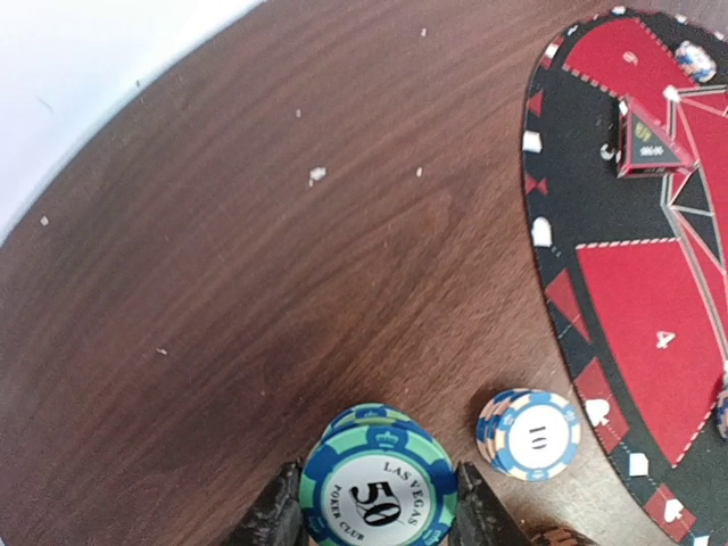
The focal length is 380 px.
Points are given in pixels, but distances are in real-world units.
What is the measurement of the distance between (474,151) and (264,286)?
13.6 cm

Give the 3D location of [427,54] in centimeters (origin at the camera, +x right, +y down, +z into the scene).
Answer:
(3.5, -15.5, 22.5)

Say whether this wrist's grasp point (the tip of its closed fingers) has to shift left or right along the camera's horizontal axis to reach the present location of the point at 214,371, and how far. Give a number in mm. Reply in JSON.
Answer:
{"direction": "left", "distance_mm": 81}

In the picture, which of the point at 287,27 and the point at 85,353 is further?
the point at 287,27

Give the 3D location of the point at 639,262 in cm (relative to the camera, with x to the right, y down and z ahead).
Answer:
(14.7, -1.2, 17.8)

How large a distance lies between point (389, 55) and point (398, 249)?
0.464 ft

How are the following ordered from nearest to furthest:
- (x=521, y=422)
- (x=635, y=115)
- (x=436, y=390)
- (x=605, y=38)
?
(x=521, y=422), (x=436, y=390), (x=635, y=115), (x=605, y=38)

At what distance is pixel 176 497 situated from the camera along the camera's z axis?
160 mm

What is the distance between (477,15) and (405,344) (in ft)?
0.818

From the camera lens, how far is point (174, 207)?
203 mm

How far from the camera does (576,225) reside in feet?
0.607

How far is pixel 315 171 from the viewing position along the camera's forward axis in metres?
0.204

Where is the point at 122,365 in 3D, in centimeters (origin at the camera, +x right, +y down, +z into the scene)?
(-14.1, 4.5, 18.0)

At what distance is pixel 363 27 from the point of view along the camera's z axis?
23.6 cm

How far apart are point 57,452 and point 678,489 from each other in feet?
1.197

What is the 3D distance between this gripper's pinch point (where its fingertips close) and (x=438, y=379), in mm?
84

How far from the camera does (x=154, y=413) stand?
17.2cm

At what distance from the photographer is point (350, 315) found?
0.595 ft

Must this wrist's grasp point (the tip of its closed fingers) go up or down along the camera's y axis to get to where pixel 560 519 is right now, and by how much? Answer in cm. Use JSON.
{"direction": "down", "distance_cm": 6.2}

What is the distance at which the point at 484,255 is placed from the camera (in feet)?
0.610

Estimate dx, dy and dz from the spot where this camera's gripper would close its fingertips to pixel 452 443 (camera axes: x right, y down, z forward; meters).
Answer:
(0.034, 0.020, 0.070)

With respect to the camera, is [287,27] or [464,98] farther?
[287,27]

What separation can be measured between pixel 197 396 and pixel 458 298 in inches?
5.48

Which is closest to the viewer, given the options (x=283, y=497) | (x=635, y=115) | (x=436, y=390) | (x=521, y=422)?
(x=283, y=497)

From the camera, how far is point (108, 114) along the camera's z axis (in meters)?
0.235

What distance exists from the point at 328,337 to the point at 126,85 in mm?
271
